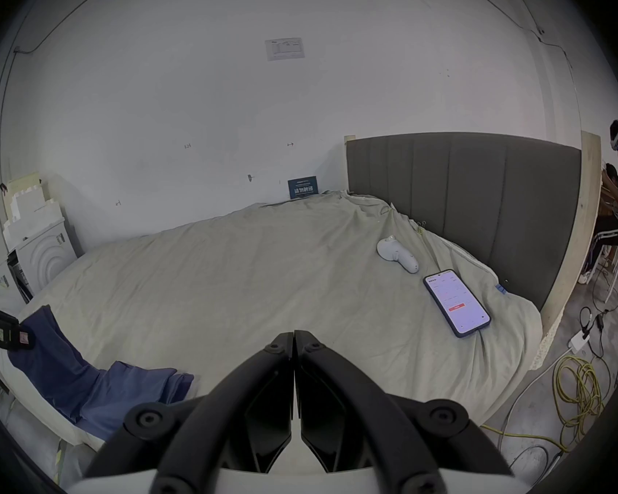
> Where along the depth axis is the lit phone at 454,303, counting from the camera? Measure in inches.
12.6
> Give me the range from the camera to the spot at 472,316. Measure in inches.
11.1
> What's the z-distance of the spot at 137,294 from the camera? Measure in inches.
18.1
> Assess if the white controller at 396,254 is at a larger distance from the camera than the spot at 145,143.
No
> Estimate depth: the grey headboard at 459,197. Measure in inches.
15.7
